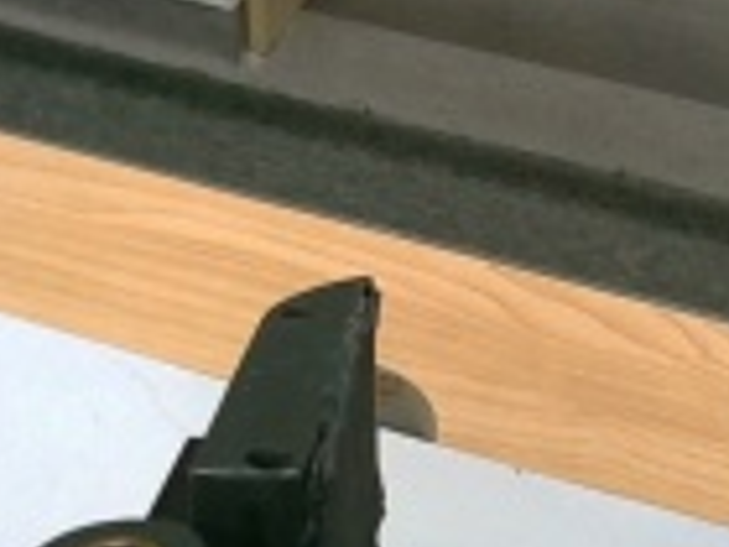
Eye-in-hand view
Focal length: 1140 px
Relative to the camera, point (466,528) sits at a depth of 288 mm.
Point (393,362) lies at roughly 358 mm from the camera.
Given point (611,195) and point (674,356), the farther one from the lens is point (611,195).
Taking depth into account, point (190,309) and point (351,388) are 289 mm apart.
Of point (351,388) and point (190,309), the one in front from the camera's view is point (351,388).
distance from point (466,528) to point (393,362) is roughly 81 mm
